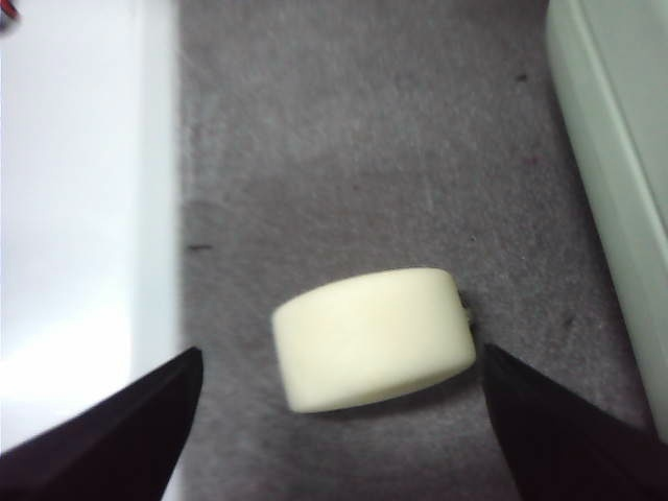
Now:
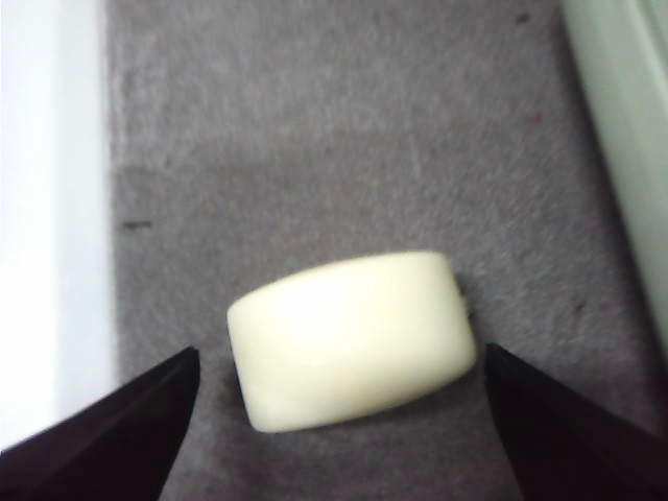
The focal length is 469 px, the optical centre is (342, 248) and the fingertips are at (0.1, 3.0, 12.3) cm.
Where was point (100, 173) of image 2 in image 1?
[171, 206]
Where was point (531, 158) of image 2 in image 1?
[528, 194]
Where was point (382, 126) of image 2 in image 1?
[401, 168]
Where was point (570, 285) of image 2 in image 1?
[561, 302]
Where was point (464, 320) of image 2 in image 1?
[465, 328]
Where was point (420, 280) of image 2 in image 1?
[424, 291]
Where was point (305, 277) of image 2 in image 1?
[329, 288]
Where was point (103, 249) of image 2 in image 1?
[171, 267]
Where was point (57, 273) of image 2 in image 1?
[135, 286]
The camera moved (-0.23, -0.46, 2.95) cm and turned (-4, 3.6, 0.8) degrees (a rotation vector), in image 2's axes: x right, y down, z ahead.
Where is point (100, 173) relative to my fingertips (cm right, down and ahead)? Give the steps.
Match in image 1: (171, 206)
Lens distortion: small
Corrected for the turn = (171, 206) rotated by (4, -3.6, -0.8) degrees = (134, 174)
Parallax in x = 134 - 100 = 34 px
Pixels from centre = 134 - 342 = -208 px
Depth = (focal length · move right - pixels from centre · move ahead) / parallax = (469 · (-0.23) - (-208) · 2.95) / 34 = (-107.87 - (-613.6)) / 34 = 505.73 / 34 = 14.9 cm
Right of the camera = (x - centre x) · depth / focal length = (100 - 342) · 14.9 / 469 = -7.7 cm
Down from the camera = (y - centre y) · depth / focal length = (173 - 248) · 14.9 / 469 = -2.4 cm
From the fingertips = (right, down, depth) - fingertips = (-7.7, -2.4, 14.9) - (0.1, 3.0, 12.3) = (-7.8, -5.4, 2.6) cm
Would the fingertips close on that exact spot? no
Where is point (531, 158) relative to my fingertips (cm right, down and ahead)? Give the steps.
Match in image 1: (528, 194)
Lens distortion: small
Corrected for the turn = (528, 194) rotated by (4, -3.6, -0.8) degrees = (495, 160)
Parallax in x = 495 - 531 = -36 px
Pixels from centre = 495 - 342 = 153 px
Depth = (focal length · move right - pixels from centre · move ahead) / parallax = (469 · (-0.23) - 153 · 2.95) / (-36) = (-107.87 - 451.35) / (-36) = -559.22 / (-36) = 15.5 cm
Right of the camera = (x - centre x) · depth / focal length = (531 - 342) · 15.5 / 469 = 6.2 cm
Down from the camera = (y - centre y) · depth / focal length = (158 - 248) · 15.5 / 469 = -3.0 cm
From the fingertips = (right, down, depth) - fingertips = (6.2, -3.0, 15.5) - (0.1, 3.0, 12.3) = (6.1, -6.0, 3.2) cm
Would the fingertips close on that exact spot? no
